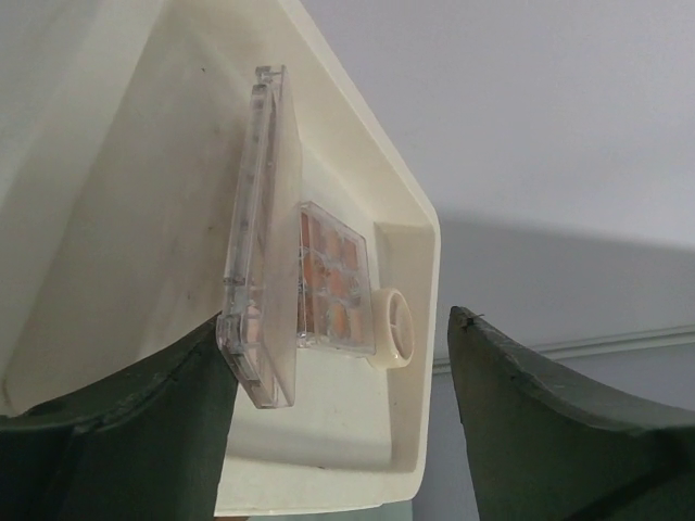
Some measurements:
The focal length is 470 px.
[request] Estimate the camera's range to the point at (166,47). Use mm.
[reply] Approximately 175 mm
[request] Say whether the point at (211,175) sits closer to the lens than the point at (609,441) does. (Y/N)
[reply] N
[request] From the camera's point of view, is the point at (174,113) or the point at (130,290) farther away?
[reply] The point at (174,113)
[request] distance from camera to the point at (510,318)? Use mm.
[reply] Approximately 800 mm
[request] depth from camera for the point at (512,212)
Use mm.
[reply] Approximately 521 mm
